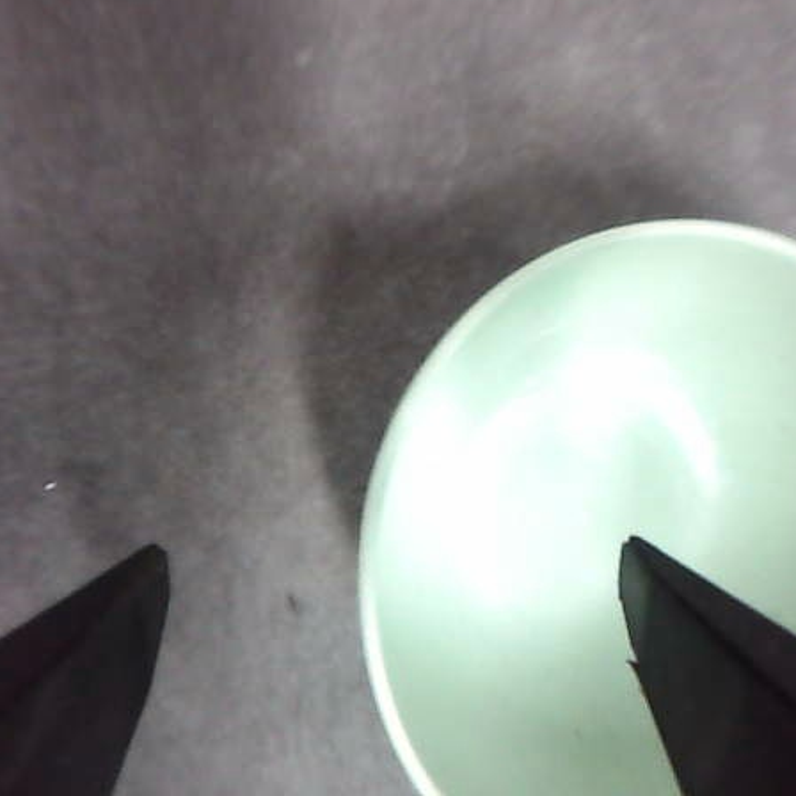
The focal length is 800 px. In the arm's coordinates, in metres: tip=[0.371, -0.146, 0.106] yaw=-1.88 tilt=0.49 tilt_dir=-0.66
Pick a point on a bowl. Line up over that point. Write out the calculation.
Bowl: pixel (651, 514)
Going straight down, the gripper lands at: (376, 544)
Offset right in the image ≈ 0.078 m
Offset up in the image ≈ 0.002 m
Image right, in the arm's axes = (cos(yaw), sin(yaw)) = (cos(-1.88), sin(-1.88)) = (-0.304, -0.953)
Image up, in the arm's axes = (-sin(yaw), cos(yaw)) = (0.953, -0.304)
Move = offset right × image right + offset up × image up = 0.078 × (-0.304, -0.953) + 0.002 × (0.953, -0.304) = (-0.022, -0.075) m
Target = tip + move = (0.371, -0.146) + (-0.022, -0.075) = (0.349, -0.221) m
Distance to move = √((-0.022)² + (-0.075)²) = 0.078 m
Lined up before moving (within 0.02 m)? 0.078 ≥ 0.02, so no
